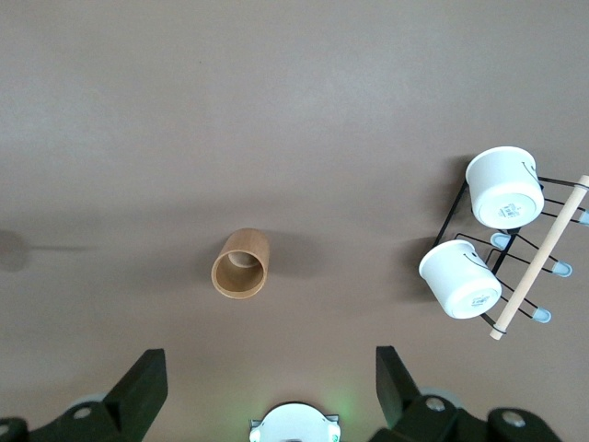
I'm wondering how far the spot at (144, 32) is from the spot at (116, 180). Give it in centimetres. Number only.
24.7

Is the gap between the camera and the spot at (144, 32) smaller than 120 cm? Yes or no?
yes

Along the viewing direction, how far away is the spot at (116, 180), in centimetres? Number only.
61.6

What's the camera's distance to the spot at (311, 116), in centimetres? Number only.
59.3

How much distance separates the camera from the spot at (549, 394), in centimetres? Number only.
72.6

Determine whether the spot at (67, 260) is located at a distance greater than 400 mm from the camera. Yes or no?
yes

